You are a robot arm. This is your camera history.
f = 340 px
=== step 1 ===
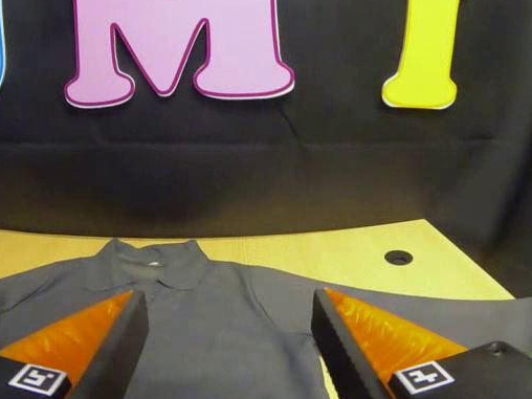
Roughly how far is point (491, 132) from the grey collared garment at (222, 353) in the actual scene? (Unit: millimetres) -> 719
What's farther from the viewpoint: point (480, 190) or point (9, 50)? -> point (480, 190)
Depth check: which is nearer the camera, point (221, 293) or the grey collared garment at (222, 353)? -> grey collared garment at (222, 353)
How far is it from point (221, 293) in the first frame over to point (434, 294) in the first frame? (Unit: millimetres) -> 357
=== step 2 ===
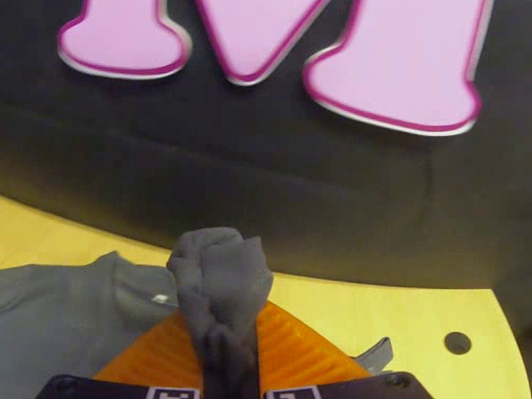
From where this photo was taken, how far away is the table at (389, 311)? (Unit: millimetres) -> 472
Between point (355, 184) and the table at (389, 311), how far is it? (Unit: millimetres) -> 278
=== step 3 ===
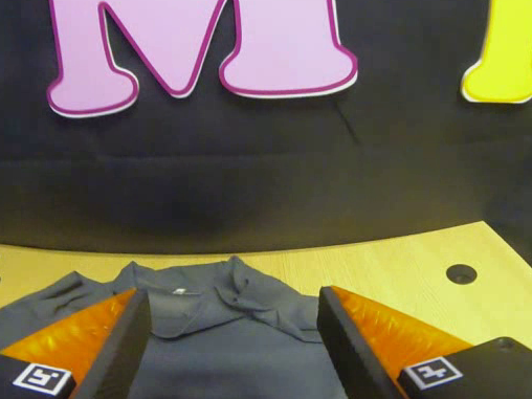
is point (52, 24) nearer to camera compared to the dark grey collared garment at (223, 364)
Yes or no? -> Yes.
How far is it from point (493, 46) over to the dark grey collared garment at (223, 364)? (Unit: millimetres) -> 560
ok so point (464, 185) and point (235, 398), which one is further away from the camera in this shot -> point (464, 185)
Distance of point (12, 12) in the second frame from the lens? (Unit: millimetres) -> 189
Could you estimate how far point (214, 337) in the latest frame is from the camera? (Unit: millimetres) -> 407
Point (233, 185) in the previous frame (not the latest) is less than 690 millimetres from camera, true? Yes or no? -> Yes.
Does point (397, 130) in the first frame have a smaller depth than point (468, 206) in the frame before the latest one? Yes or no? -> No.
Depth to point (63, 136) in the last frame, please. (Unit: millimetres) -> 365
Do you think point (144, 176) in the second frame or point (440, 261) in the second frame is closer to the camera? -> point (144, 176) in the second frame
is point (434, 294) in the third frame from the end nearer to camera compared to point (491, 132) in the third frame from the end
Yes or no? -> Yes.
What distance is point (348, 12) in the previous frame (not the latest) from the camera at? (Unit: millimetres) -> 194
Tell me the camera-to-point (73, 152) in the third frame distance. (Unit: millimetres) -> 386
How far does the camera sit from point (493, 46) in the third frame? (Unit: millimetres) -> 317
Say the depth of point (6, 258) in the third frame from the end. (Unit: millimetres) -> 538
